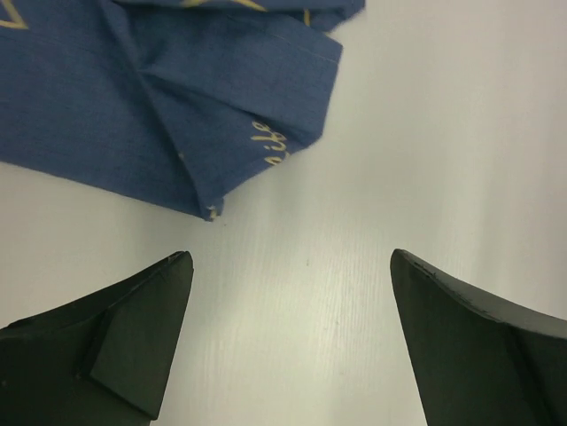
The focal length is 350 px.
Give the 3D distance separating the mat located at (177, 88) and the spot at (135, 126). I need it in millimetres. Roughly 49mm in a straight line.
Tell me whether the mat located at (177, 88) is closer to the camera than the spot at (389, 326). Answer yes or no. Yes.
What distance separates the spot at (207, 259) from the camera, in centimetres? Around 30.8cm.
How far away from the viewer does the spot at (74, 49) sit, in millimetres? 287mm from the camera.
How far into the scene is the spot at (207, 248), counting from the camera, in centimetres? The depth is 30.8cm.
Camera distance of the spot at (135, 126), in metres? Depth: 0.295m.
